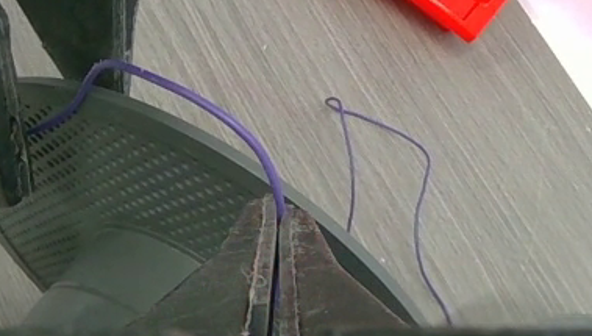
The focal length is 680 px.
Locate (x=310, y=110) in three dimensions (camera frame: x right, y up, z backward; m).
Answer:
(0.009, 0.037, -0.433)

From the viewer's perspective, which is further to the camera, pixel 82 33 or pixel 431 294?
pixel 431 294

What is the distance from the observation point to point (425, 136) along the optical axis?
465mm

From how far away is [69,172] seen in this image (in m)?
0.202

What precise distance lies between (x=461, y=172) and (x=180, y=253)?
0.992ft

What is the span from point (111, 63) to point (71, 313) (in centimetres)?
7.9

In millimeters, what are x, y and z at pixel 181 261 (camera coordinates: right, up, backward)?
(-34, -28, -202)

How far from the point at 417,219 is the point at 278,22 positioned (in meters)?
0.160

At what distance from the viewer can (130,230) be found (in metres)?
0.209

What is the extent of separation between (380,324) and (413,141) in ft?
1.252

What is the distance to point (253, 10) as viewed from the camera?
44.9cm

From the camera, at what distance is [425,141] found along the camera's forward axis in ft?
1.521

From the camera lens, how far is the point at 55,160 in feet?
0.661

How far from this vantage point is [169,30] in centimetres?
41.2

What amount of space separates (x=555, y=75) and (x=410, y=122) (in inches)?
6.77

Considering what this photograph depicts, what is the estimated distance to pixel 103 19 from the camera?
0.178m

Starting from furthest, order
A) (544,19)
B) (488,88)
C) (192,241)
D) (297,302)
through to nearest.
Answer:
(544,19), (488,88), (192,241), (297,302)

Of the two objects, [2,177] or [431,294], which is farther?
[431,294]

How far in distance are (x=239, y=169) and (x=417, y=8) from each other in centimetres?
36.3

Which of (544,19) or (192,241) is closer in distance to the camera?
(192,241)

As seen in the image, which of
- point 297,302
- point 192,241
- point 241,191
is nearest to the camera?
point 297,302

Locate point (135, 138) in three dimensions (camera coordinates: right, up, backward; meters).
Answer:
(-0.042, 0.008, -0.176)

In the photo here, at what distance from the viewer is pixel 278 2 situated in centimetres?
46.1
